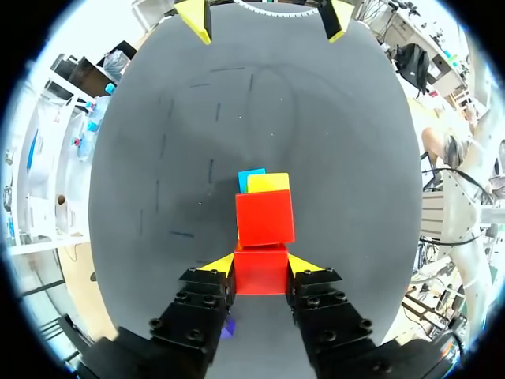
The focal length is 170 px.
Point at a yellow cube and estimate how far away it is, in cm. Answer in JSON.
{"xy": [276, 181], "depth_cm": 12.0}
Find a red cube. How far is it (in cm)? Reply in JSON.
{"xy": [263, 212], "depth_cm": 9.1}
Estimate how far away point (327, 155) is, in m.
0.212
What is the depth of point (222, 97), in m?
0.218
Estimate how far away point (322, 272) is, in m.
0.081
